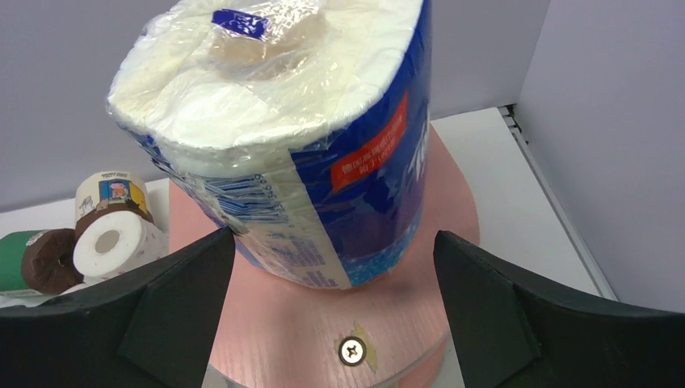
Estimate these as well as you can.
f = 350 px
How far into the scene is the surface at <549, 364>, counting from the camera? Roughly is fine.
About 0.07 metres.
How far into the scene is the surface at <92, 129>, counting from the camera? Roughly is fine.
About 0.62 metres.
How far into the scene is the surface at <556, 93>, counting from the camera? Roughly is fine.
About 0.57 metres.
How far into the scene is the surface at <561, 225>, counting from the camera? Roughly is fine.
About 0.54 metres.
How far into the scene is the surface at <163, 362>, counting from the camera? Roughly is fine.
About 0.09 metres.
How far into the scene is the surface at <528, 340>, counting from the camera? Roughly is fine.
About 0.07 metres.
